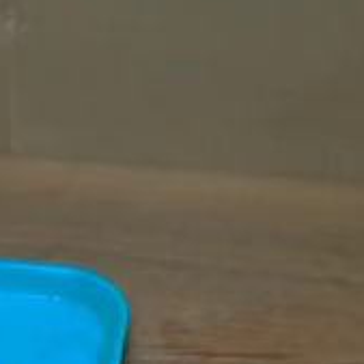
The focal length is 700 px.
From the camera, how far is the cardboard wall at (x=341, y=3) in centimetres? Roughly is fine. 58
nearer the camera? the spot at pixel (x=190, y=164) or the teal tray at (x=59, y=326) teal tray at (x=59, y=326)
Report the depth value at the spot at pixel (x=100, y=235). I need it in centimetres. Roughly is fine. 52
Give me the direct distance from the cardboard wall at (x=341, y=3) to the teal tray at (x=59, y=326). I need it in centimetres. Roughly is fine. 35
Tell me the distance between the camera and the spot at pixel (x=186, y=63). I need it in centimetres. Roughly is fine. 60
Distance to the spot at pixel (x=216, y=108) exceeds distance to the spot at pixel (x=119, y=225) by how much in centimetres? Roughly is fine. 9
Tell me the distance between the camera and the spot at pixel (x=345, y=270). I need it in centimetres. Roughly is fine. 50
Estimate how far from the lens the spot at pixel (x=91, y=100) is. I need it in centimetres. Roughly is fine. 62
